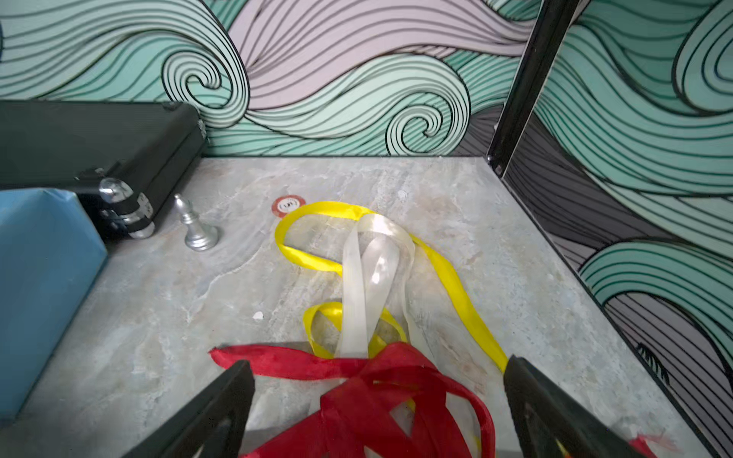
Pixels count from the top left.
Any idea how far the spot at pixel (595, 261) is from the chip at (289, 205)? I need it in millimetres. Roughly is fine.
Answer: 385
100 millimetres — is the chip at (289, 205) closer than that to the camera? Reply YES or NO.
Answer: NO
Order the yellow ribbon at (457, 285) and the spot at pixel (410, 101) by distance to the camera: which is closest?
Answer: yellow ribbon at (457, 285)
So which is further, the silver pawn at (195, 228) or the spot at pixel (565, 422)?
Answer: silver pawn at (195, 228)
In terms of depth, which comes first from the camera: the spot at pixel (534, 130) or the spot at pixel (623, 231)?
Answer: spot at pixel (623, 231)
